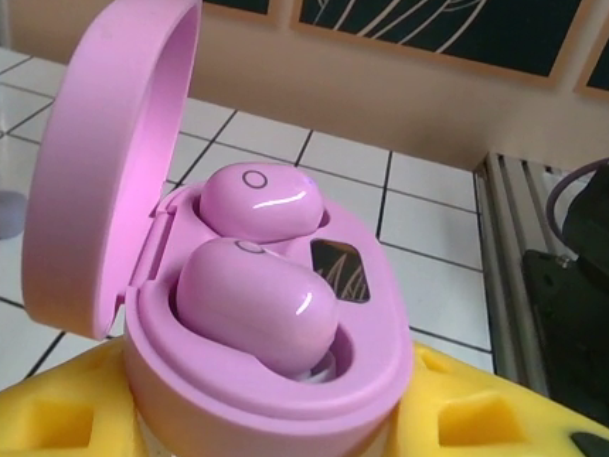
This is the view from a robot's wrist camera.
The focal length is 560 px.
So the gripper opens to 30 millimetres. Is the seated earbud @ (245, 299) narrow enough for it? Return a boolean.
True
Picture-wise, does getting the seated earbud to the pink charging case @ (299, 442) require moving it down or up?
down
